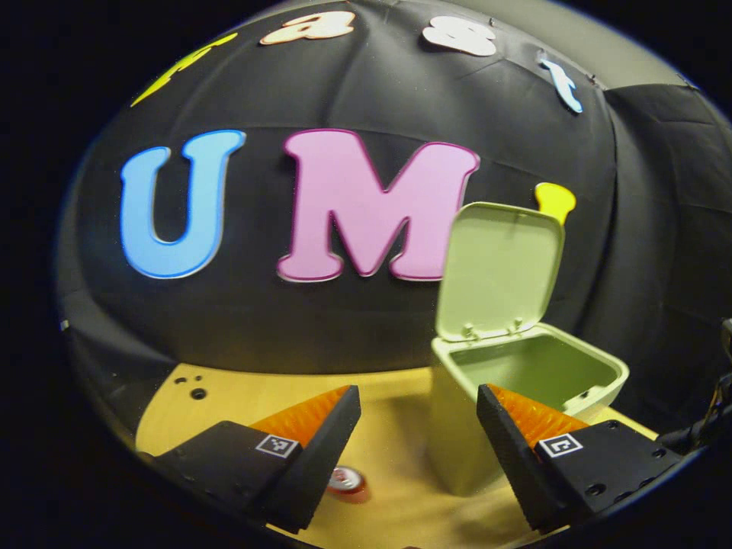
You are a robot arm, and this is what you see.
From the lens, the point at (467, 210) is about 23.6 cm away.
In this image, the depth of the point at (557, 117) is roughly 31.4 cm.
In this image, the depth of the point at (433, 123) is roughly 36.5 cm.
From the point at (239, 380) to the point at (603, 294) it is 106.5 cm.
